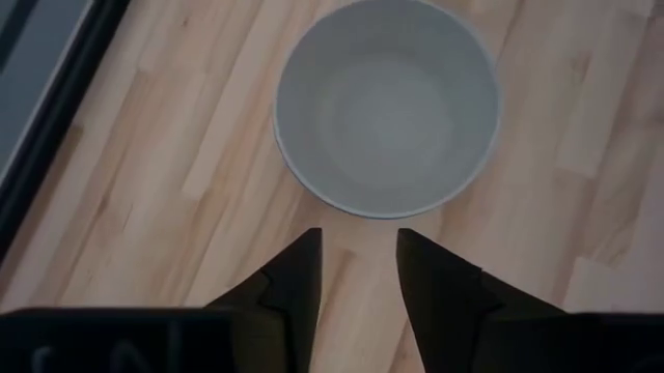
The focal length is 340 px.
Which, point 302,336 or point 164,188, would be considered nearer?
point 302,336

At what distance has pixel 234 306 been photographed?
0.060m

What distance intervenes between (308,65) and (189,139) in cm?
15.8

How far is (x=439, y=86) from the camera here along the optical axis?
301mm

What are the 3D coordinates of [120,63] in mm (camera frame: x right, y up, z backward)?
(-233, 138, -363)

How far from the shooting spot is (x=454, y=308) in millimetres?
68

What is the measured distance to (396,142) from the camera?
1.056ft

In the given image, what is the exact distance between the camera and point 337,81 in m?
0.318

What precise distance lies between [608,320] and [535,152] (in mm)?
363

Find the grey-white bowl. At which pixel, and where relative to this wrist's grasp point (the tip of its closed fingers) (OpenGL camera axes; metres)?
(386,104), offset (0.040, 0.102, -0.216)

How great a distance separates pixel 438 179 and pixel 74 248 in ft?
1.108

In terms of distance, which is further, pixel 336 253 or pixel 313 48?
pixel 336 253

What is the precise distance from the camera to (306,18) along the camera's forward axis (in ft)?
1.150

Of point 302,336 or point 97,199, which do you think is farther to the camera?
point 97,199

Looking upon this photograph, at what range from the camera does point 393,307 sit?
320mm

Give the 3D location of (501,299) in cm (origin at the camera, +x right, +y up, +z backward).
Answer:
(3.1, -2.1, -6.2)

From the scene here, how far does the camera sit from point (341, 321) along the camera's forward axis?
316mm

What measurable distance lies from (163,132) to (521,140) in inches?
14.78
